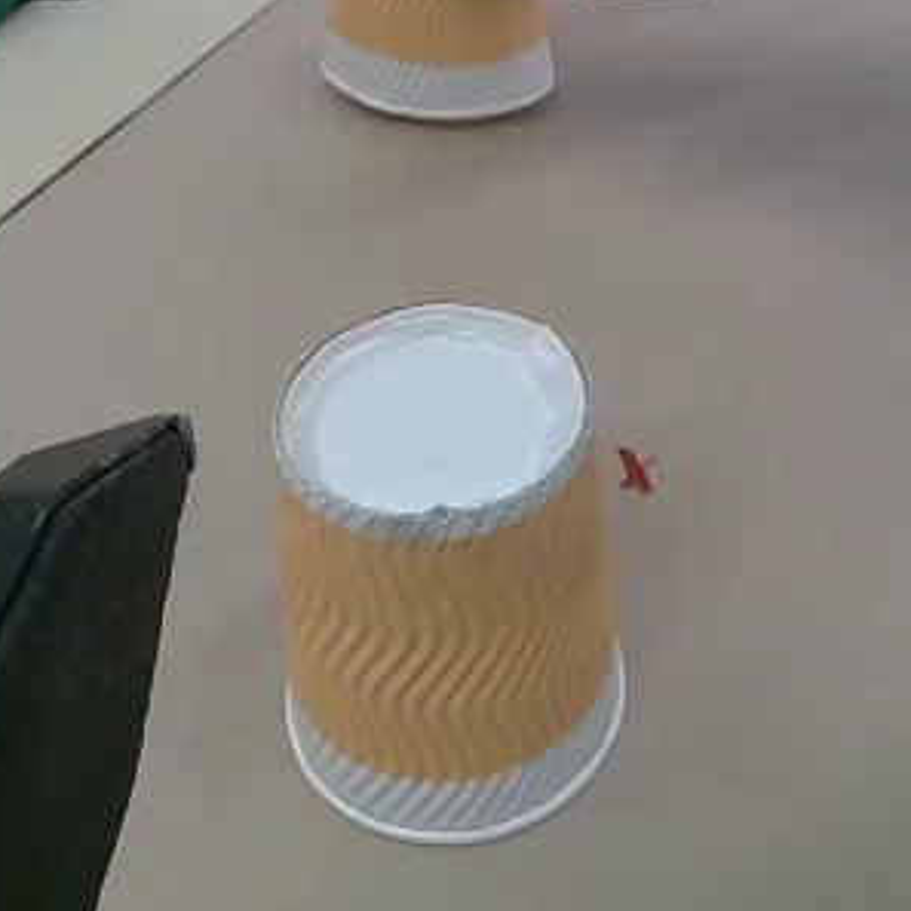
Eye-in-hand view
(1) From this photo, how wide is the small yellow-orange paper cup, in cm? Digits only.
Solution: 5.6
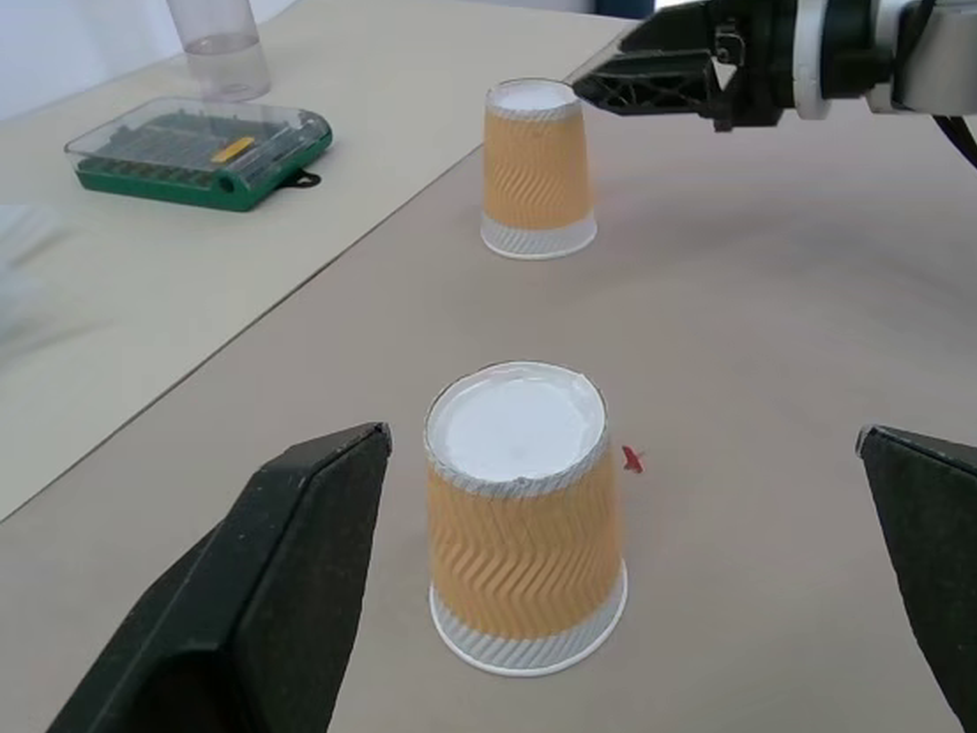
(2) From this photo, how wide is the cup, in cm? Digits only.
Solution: 5.5
